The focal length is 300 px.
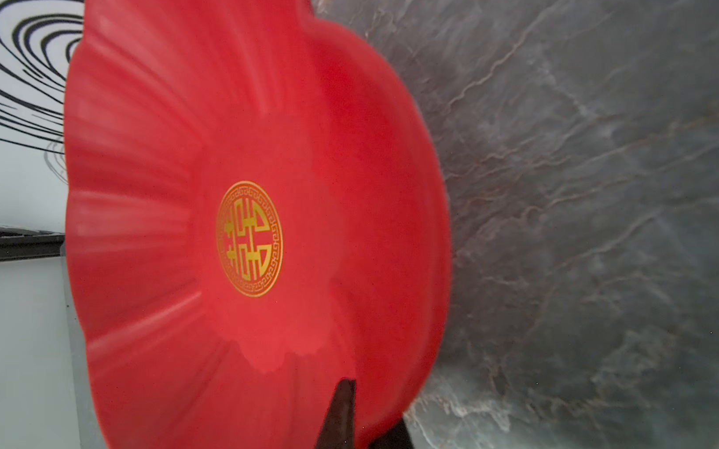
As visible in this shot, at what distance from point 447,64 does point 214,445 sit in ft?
0.623

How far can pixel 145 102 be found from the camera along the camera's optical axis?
6.84 inches

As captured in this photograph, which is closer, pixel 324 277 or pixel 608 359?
pixel 608 359

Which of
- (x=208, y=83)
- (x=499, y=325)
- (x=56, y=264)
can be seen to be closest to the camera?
(x=499, y=325)

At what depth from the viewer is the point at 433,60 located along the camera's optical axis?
10.3 centimetres

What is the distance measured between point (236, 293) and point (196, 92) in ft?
0.354

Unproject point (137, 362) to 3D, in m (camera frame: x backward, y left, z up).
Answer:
(-0.178, 0.132, -0.077)

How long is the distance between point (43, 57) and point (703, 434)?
16.29 inches

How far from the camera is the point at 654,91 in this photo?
7.0 centimetres

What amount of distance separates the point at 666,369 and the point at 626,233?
0.103 ft

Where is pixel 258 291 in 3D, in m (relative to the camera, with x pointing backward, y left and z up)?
(-0.161, 0.054, -0.034)

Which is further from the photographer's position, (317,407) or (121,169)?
(121,169)

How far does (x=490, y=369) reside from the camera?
9.4cm

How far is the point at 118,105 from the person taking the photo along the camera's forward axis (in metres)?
0.174

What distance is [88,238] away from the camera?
0.608 ft

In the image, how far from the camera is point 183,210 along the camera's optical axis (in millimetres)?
196

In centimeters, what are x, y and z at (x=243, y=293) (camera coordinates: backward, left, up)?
(-16.8, 6.5, -3.6)

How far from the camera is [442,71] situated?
0.331 ft

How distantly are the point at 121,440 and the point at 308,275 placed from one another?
0.129m

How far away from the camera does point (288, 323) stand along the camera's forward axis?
14.8 centimetres

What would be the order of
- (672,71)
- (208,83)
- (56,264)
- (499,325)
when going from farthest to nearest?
(56,264) → (208,83) → (499,325) → (672,71)

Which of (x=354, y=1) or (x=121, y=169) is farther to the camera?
(x=121, y=169)

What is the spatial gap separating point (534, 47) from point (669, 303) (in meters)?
0.071
